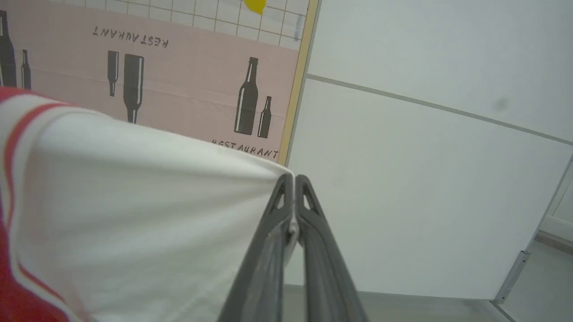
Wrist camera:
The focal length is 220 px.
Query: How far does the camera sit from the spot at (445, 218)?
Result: 863 mm
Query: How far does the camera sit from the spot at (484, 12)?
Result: 659 mm
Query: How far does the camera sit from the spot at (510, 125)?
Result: 772 mm
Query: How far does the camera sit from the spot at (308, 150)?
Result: 749 mm
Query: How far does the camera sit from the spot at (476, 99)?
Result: 737 mm
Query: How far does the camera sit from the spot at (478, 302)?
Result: 1046 mm
